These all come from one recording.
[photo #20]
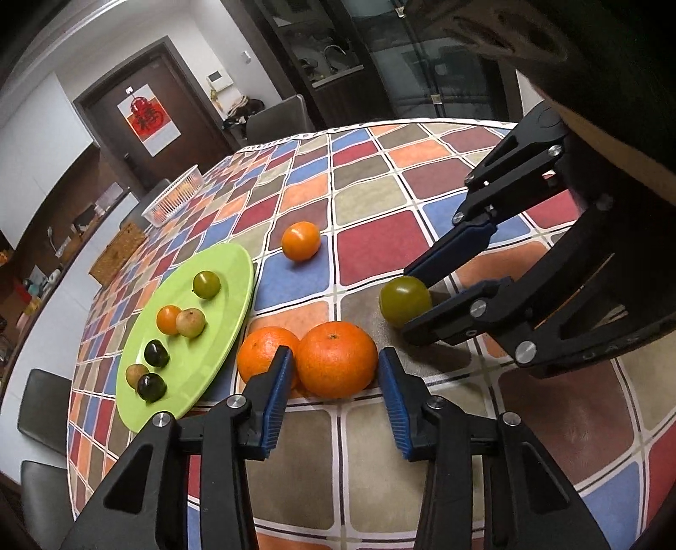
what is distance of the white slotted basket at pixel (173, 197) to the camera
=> 65.4cm
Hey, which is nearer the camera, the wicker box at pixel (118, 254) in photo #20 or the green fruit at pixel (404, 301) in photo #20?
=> the green fruit
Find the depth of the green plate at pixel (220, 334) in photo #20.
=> 18.5cm
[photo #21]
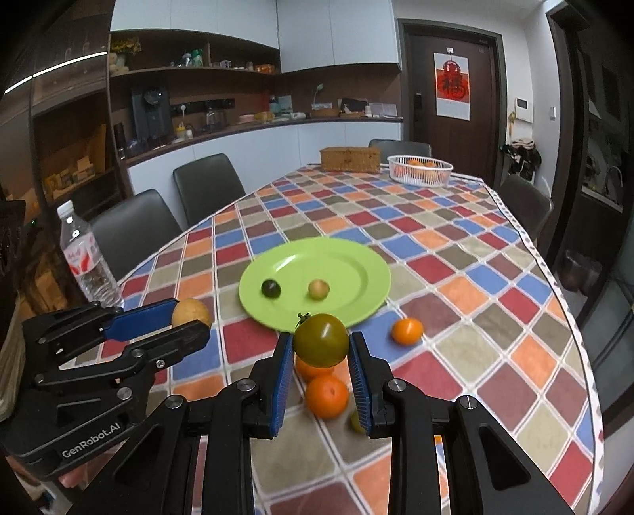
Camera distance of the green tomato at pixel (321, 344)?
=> 11.0cm
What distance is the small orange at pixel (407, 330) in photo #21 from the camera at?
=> 25.3cm
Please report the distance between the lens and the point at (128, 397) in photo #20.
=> 18.4cm
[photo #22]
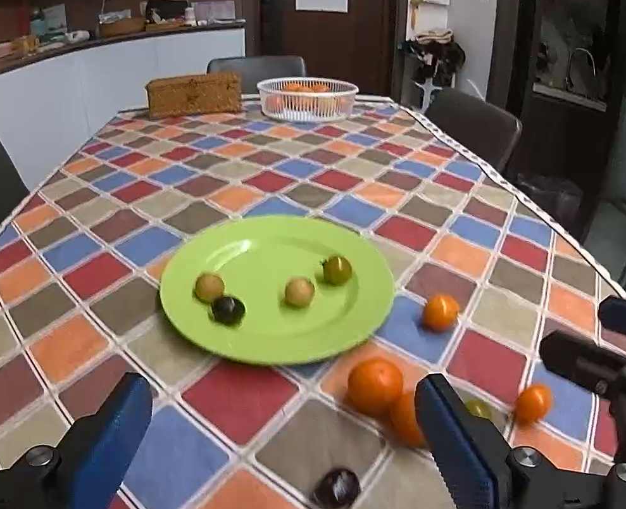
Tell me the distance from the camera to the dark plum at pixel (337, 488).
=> 19.7cm
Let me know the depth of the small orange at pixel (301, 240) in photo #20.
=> 20.4cm
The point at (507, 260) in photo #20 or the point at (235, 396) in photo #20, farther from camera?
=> the point at (507, 260) in photo #20
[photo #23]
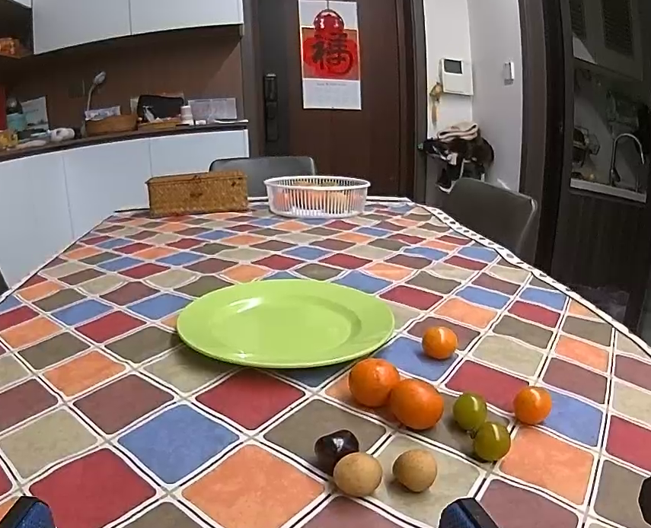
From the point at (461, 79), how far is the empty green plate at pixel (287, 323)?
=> 243.1cm
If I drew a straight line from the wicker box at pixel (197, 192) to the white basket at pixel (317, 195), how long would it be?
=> 31.2cm
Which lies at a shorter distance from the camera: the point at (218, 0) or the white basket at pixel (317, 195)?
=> the white basket at pixel (317, 195)
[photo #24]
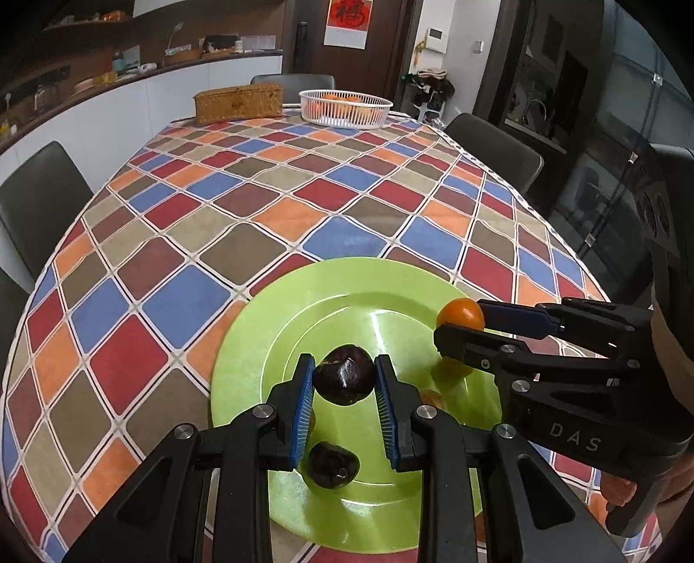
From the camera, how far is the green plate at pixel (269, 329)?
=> 18.0cm
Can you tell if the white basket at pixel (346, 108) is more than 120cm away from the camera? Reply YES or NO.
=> NO
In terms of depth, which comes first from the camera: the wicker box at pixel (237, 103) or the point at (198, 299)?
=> the point at (198, 299)
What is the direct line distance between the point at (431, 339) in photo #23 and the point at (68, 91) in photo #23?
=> 244.9cm
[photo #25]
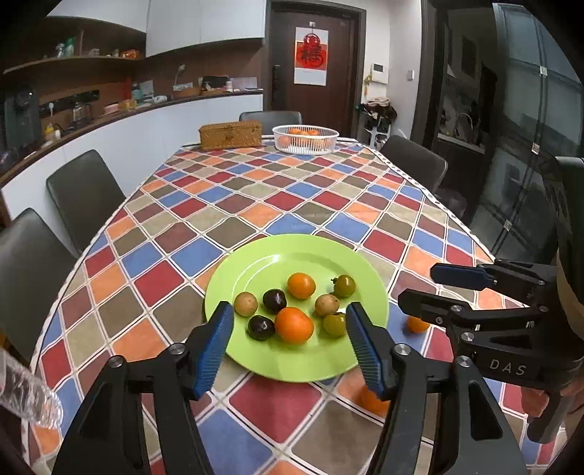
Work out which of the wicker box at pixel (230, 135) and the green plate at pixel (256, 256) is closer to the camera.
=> the green plate
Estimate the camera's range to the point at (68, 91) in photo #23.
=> 213.4cm
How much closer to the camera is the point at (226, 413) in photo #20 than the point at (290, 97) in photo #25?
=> 184.6cm
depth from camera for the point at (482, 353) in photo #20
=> 11.2cm
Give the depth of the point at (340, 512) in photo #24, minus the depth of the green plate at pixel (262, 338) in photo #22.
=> -20.0cm
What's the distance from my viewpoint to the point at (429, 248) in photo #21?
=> 43.0cm
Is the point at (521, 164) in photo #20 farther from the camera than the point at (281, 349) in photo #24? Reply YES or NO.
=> NO
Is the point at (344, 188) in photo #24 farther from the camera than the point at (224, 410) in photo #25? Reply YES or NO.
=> YES
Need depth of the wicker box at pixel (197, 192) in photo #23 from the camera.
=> 115.3cm
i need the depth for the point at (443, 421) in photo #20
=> 6.7cm
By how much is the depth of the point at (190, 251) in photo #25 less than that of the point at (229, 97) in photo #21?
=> 120.5cm
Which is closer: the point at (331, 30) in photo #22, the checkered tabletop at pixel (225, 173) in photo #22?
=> the checkered tabletop at pixel (225, 173) in photo #22
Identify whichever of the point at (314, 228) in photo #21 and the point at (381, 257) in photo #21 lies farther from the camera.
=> the point at (314, 228) in photo #21
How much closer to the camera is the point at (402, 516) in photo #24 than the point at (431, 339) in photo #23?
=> 32.4cm
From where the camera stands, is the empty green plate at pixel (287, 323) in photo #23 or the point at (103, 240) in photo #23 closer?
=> the empty green plate at pixel (287, 323) in photo #23
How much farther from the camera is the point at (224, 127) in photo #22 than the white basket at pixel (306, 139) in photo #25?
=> 14.4cm
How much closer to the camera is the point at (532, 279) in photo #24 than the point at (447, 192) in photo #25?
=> 157.3cm
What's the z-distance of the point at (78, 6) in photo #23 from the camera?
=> 178.5cm
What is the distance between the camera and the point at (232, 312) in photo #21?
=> 32.6cm
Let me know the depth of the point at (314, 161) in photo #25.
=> 70.7cm
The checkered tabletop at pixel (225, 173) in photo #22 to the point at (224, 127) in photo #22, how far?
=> 29.2cm
